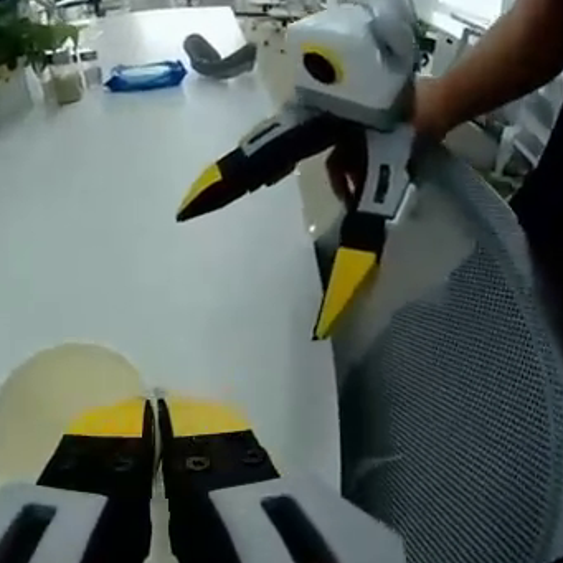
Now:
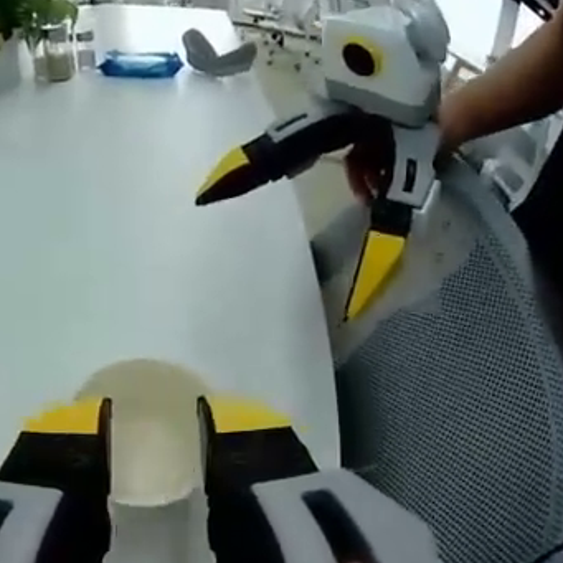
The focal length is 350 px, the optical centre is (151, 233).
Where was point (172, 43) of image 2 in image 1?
[175, 51]
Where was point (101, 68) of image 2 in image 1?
[108, 85]
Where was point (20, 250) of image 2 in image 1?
[39, 275]
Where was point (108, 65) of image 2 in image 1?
[114, 81]
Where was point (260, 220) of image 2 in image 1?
[264, 226]
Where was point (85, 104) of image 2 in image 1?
[94, 122]
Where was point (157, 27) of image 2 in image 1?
[160, 34]
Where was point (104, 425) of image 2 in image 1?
on the gripper
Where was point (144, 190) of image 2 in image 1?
[152, 207]
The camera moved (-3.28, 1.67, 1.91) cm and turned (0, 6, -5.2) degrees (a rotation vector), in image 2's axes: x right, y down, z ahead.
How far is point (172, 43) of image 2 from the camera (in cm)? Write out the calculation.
In image 1: (175, 51)
Lens distortion: too large to triangulate
Depth ≈ 93.2 cm
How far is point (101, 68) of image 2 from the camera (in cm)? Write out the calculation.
In image 1: (108, 85)
Lens distortion: too large to triangulate
Depth ≈ 69.7 cm
